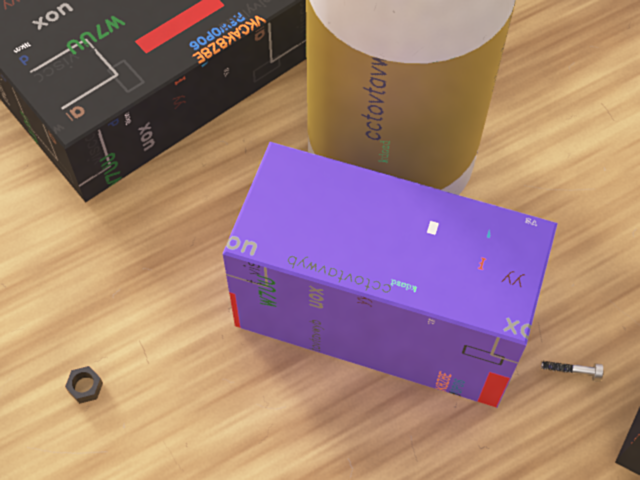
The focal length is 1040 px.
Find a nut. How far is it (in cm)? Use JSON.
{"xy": [79, 376], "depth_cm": 32.6}
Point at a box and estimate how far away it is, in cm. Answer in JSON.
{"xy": [386, 273], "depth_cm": 28.8}
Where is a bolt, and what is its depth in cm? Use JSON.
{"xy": [575, 369], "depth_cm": 32.6}
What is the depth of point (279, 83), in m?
0.382
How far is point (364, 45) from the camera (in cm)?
27.7
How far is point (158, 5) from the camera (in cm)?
35.4
